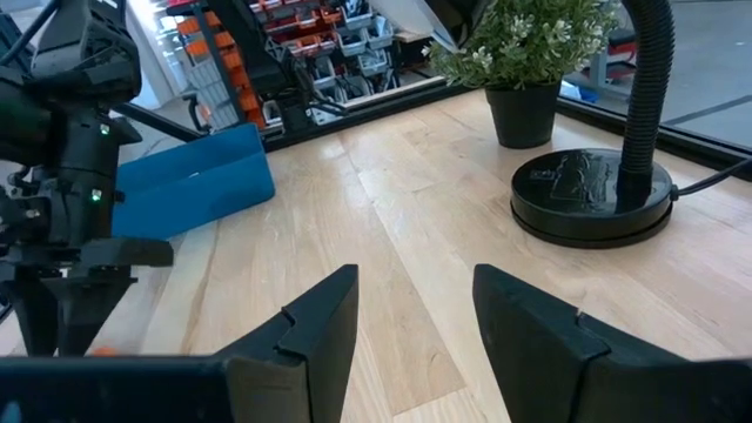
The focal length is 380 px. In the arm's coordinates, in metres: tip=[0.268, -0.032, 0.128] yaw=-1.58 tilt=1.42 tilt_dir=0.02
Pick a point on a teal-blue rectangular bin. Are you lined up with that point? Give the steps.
Teal-blue rectangular bin: pixel (192, 183)
Going straight down, the gripper lands: below the image
Offset right in the image ≈ -0.259 m
Offset up in the image ≈ 0.333 m
Image right, in the arm's axes = (cos(yaw), sin(yaw)) = (cos(-1.58), sin(-1.58)) = (-0.009, -1.000)
Image up, in the arm's axes = (-sin(yaw), cos(yaw)) = (1.000, -0.009)
Move = offset right × image right + offset up × image up = -0.259 × (-0.009, -1.000) + 0.333 × (1.000, -0.009) = (0.335, 0.256) m
Goal = tip + move = (0.268, -0.032) + (0.335, 0.256) = (0.603, 0.224) m
Distance to move = √(0.335² + 0.256²) = 0.422 m
Lined up (within 0.02 m)? 0.422 ≥ 0.02, so no
